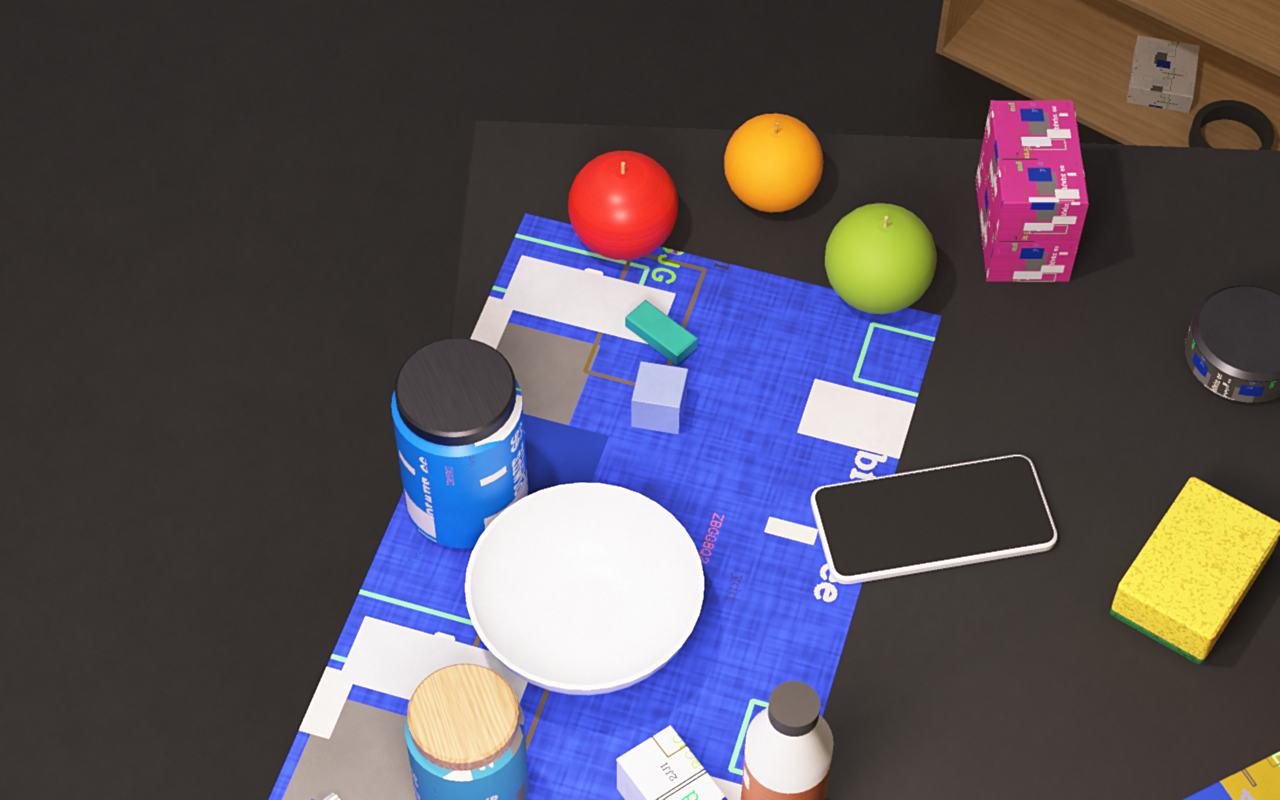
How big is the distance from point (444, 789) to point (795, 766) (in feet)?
0.706

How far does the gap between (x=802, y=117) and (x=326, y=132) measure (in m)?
0.561

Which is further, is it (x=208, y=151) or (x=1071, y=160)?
(x=208, y=151)

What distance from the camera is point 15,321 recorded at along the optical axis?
2.598 metres

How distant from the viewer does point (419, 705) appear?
1.412 metres

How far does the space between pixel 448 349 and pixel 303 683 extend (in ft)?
2.956

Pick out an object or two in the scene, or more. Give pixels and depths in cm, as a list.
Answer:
- bowl [584,588]: 158.1 cm
- jar [466,737]: 140.0 cm

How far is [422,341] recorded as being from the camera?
2.585 metres

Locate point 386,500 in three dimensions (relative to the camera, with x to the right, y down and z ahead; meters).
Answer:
(-0.266, 0.106, 2.467)

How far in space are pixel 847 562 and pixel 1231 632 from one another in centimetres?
26.0

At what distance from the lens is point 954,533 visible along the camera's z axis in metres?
1.601

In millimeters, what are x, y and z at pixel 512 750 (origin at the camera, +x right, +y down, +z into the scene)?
(-77, 211, 1416)

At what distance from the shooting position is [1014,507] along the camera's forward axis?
1.614 meters

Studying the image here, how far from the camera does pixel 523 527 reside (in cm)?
157.4

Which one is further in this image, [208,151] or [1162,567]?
[208,151]

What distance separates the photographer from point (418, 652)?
1.557m

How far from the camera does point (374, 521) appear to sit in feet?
8.046

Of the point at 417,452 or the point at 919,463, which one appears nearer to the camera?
the point at 417,452
